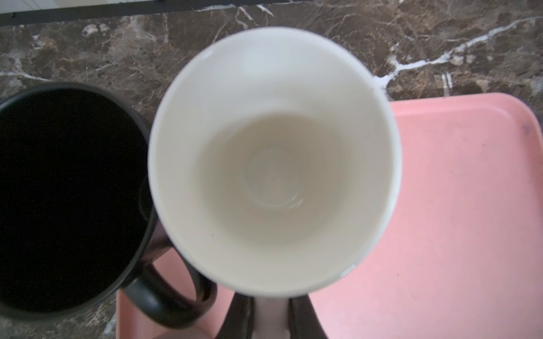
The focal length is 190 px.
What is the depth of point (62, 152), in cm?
10.2
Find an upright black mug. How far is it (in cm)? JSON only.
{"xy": [67, 199], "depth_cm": 11.2}
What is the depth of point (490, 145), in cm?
17.9
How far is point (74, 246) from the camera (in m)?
0.105
